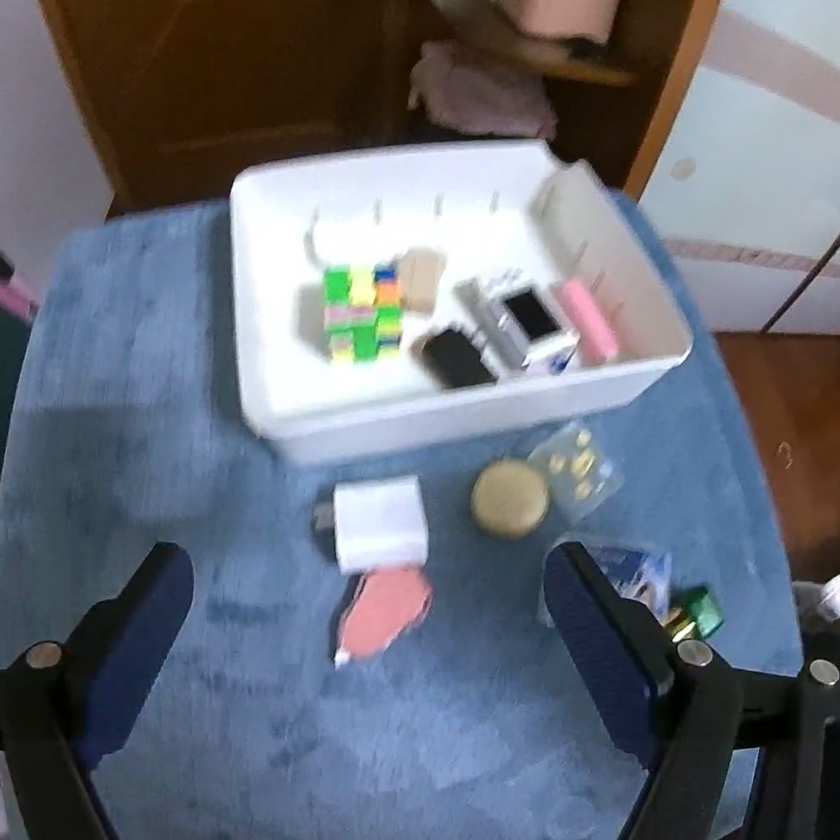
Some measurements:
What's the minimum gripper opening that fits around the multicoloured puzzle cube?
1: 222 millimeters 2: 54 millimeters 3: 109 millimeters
2
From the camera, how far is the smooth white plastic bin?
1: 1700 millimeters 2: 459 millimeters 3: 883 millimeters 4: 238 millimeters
2
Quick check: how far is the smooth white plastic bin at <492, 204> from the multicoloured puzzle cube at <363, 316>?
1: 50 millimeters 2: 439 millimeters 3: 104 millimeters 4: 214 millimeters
4
